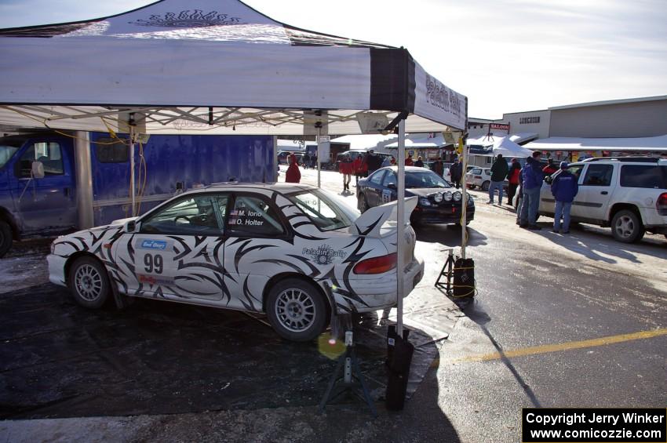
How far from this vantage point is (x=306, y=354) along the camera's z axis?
4.76 m

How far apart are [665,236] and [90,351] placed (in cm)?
1129

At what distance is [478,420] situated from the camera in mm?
3680

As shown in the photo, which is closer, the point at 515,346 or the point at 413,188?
the point at 515,346

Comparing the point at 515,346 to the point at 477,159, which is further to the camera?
the point at 477,159

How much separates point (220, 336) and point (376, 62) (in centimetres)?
323

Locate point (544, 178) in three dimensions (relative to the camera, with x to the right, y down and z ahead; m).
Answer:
(5.42, -1.11, 12.55)

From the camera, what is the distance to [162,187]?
37.6 feet

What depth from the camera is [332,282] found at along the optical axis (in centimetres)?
470

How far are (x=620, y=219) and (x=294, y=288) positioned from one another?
924cm

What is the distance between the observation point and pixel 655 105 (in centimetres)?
3134

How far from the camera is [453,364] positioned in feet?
15.2

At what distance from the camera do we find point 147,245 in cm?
543

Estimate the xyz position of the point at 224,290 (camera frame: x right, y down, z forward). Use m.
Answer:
(-1.15, 0.73, 5.13)

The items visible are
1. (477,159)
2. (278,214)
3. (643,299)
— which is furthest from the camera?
(477,159)

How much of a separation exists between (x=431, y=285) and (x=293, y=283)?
3.01 metres

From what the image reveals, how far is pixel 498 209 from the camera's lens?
54.6ft

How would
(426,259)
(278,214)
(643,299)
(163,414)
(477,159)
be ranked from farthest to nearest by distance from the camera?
(477,159) > (426,259) > (643,299) > (278,214) > (163,414)

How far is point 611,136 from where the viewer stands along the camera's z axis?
34125 mm

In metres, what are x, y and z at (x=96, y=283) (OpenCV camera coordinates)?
(-2.82, 0.74, 5.79)

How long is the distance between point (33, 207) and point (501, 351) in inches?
333

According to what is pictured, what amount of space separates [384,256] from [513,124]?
42.1 metres

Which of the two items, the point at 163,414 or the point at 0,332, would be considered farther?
the point at 0,332
